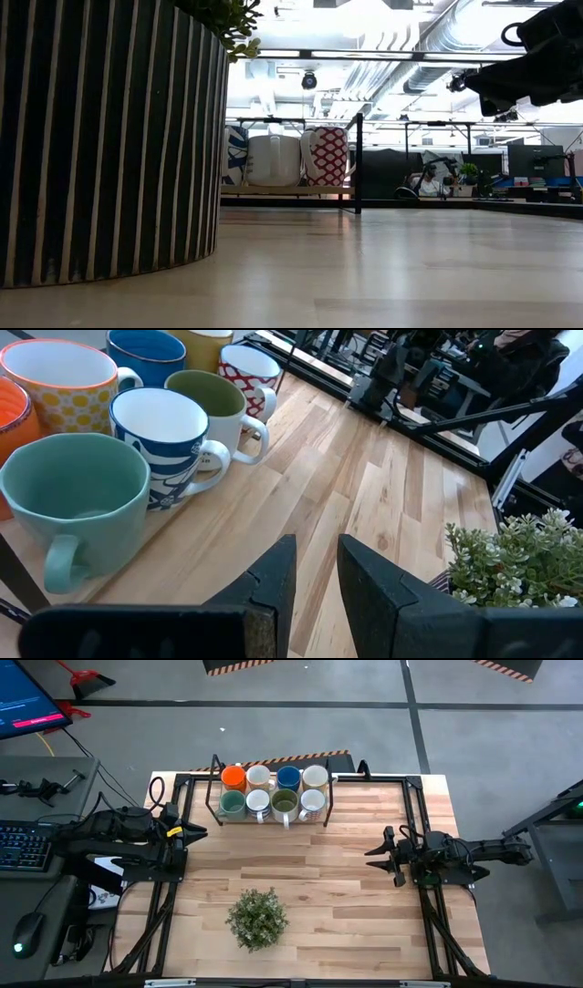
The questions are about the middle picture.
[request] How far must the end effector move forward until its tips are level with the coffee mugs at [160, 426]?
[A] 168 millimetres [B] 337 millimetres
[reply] [A] 168 millimetres
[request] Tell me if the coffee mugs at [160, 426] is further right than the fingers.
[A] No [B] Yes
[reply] [A] No
